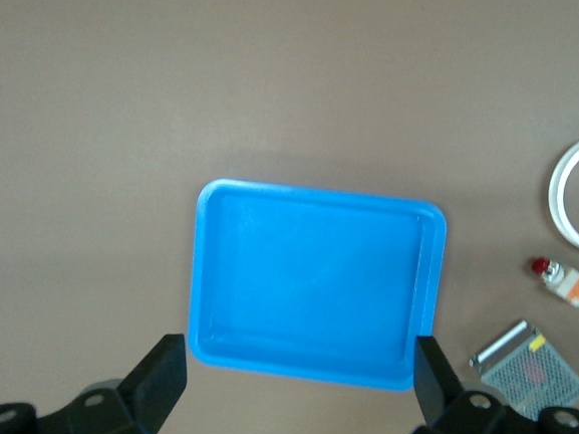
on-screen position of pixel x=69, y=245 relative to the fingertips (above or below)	above
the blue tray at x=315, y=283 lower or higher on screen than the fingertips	higher
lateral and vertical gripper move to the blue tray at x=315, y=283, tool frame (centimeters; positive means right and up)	(-0.3, -7.6)
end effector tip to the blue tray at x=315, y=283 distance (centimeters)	39.2
